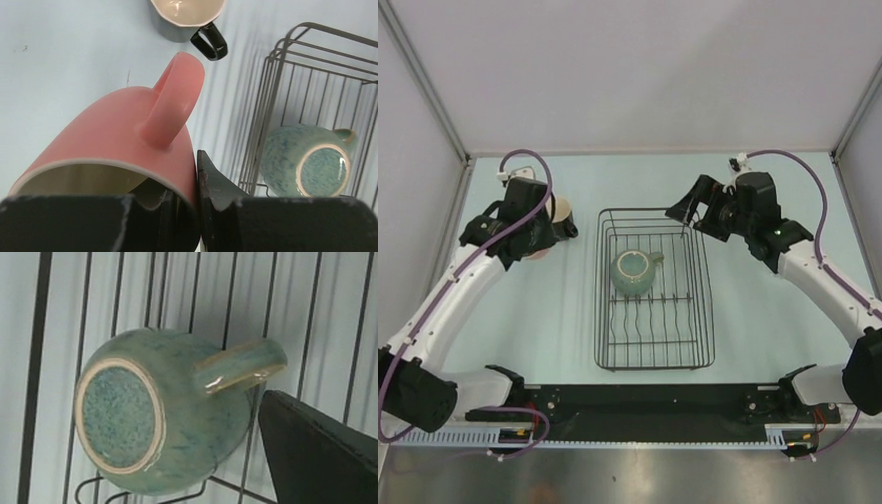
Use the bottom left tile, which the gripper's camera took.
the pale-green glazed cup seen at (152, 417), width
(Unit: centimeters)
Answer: ~11.4 centimeters
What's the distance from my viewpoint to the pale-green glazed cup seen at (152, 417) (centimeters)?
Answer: ~28.5 centimeters
